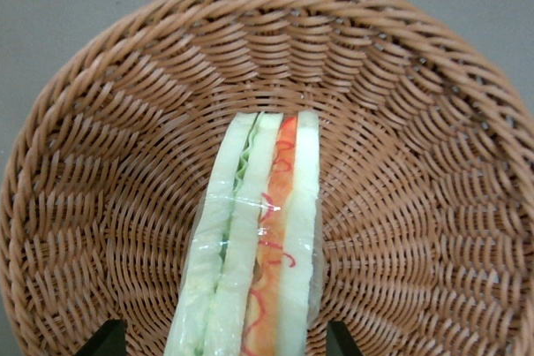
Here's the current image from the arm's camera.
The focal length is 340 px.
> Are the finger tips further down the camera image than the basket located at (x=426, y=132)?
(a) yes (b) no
a
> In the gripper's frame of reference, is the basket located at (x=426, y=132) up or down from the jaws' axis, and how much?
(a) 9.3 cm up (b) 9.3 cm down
a
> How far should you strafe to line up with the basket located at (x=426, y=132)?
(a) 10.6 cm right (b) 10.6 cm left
a
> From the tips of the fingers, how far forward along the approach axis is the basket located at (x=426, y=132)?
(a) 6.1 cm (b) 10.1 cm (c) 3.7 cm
c
